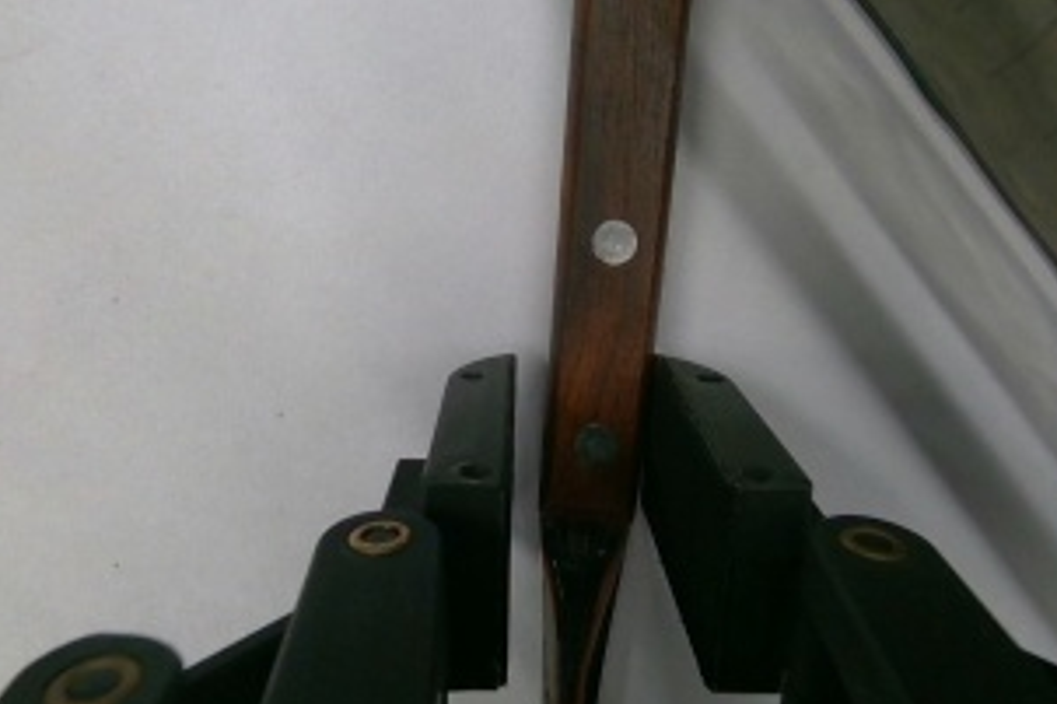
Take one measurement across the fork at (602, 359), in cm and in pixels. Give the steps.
Physical size ≈ 1.0 cm
Edges: (555, 355), (646, 363)
Size in pixels = √((646 − 555)² + (363 − 355)²) = 91 px
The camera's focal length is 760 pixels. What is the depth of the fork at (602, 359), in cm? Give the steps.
Distance from the camera = focal length × physical size ÷ size in pixels = 760 × 1.0 ÷ 91 = 8.4 cm
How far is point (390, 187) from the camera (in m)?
0.11
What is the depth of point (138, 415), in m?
0.11
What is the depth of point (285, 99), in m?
0.11
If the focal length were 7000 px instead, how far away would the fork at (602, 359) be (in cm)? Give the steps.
Distance from the camera = focal length × physical size ÷ size in pixels = 7000 × 1.0 ÷ 91 = 76.9 cm
